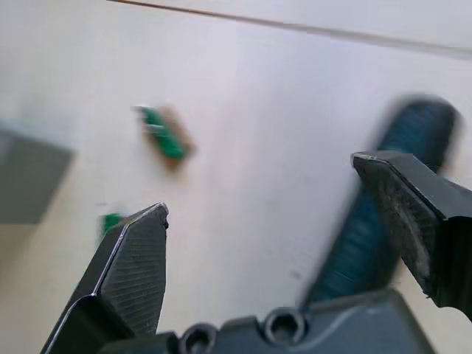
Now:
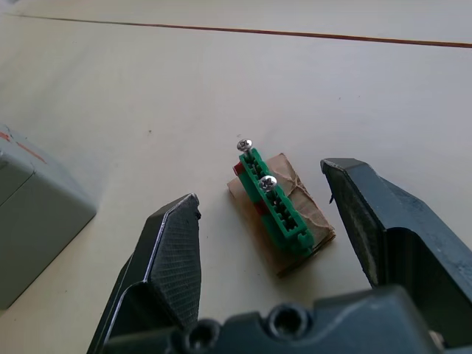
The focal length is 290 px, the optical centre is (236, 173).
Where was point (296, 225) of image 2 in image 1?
moved
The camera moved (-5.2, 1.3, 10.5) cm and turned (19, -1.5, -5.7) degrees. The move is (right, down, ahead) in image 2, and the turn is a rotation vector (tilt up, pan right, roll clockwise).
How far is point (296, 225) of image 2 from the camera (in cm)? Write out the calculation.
In image 1: it moved, so can't triangulate
Depth ≈ 10.2 cm
